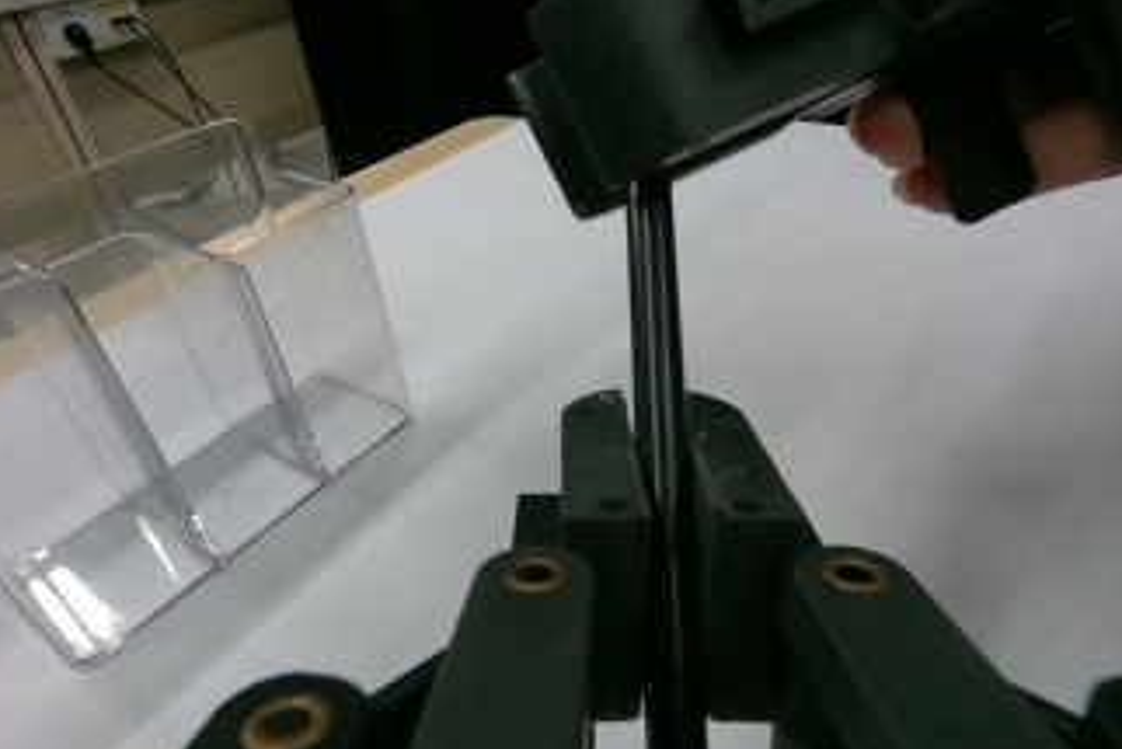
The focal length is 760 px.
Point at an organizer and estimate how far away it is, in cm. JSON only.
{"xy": [127, 377], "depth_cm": 18.3}
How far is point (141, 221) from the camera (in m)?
0.229
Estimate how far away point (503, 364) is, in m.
0.298
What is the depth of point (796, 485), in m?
0.231
